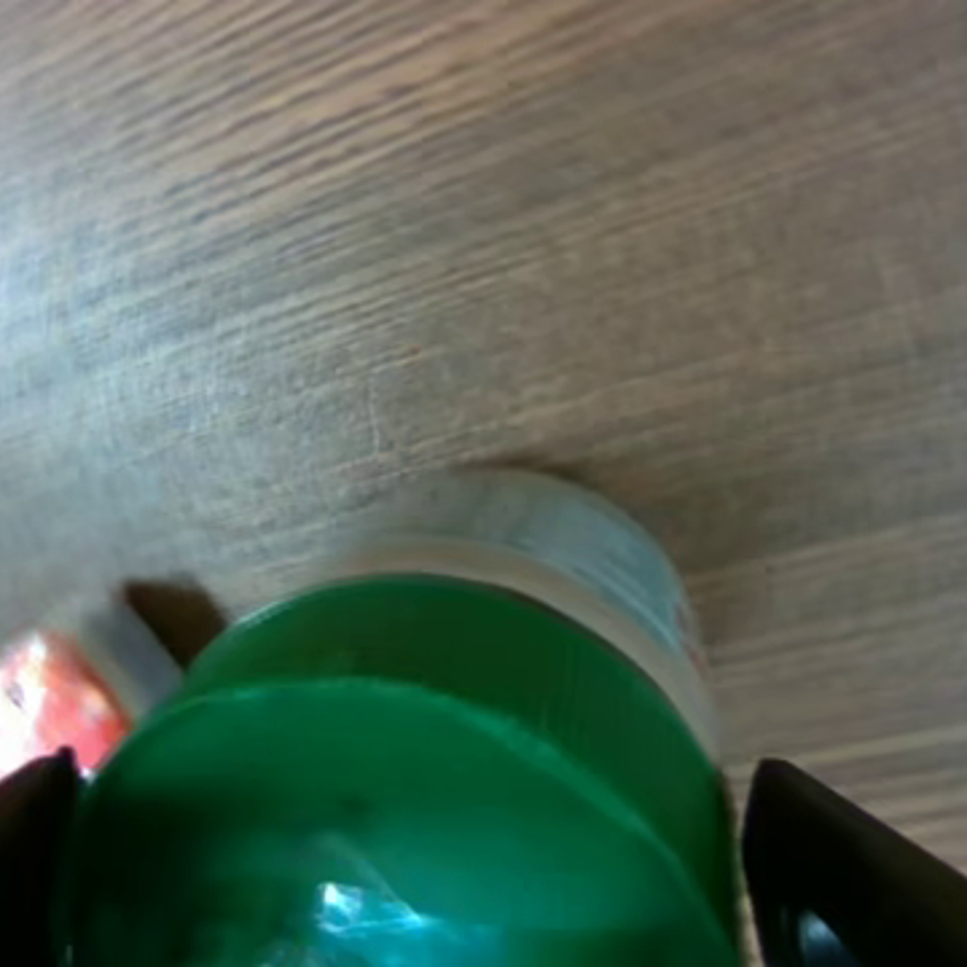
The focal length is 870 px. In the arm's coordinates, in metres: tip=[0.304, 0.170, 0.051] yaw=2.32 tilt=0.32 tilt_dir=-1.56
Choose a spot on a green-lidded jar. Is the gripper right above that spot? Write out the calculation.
Green-lidded jar: pixel (412, 791)
Spot straight below the gripper: (411, 801)
Error right in the image: about 0.005 m
Error up in the image: about 0.014 m
Image right, in the arm's axes = (cos(yaw), sin(yaw)) = (cos(2.32), sin(2.32)) = (-0.681, 0.732)
Image up, in the arm's axes = (-sin(yaw), cos(yaw)) = (-0.732, -0.681)
Move = error right * image right + error up * image up = 0.005 * (-0.681, 0.732) + 0.014 * (-0.732, -0.681) = (-0.014, -0.006) m
New position = tip + move = (0.304, 0.170) + (-0.014, -0.006) = (0.290, 0.164) m
Length of the move = sqrt((-0.014)^2 + (-0.006)^2) = 0.015 m
Lined up (within 0.02 m)? 0.015 < 0.02, so yes
